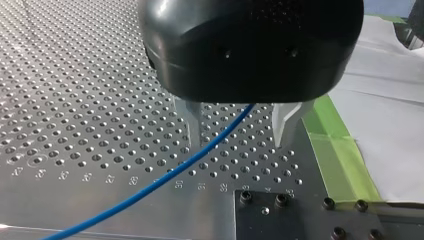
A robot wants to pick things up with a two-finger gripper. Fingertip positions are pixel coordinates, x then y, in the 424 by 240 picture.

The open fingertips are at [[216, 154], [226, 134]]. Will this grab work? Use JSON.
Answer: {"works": false, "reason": "too_narrow"}

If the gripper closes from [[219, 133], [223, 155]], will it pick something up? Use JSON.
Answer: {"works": false, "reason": "slips"}

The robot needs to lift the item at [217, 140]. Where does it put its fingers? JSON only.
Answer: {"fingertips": [[193, 151], [218, 168]]}

